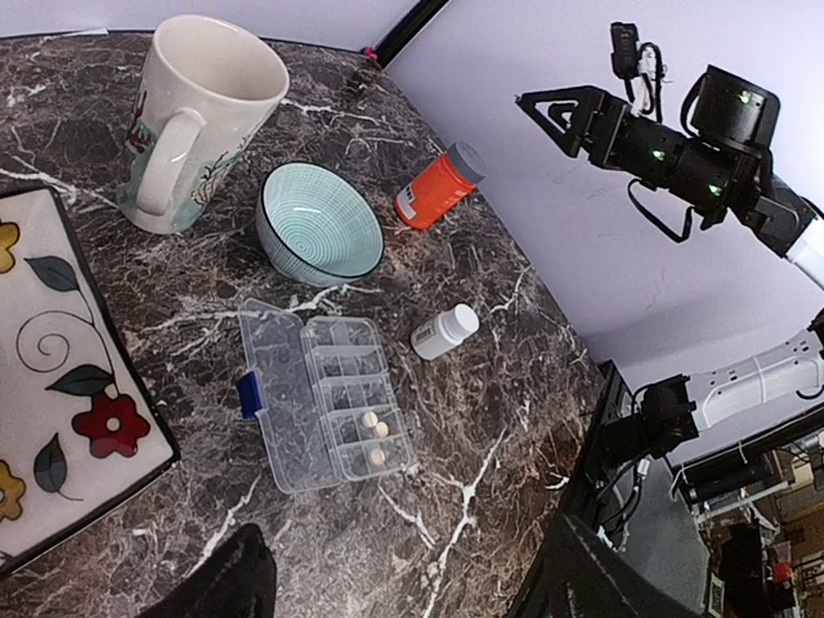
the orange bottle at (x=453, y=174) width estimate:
5 centimetres
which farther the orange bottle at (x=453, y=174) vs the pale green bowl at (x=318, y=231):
the orange bottle
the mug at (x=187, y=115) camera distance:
20 centimetres
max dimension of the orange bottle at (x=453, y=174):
11 centimetres
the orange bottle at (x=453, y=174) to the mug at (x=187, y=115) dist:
31 centimetres
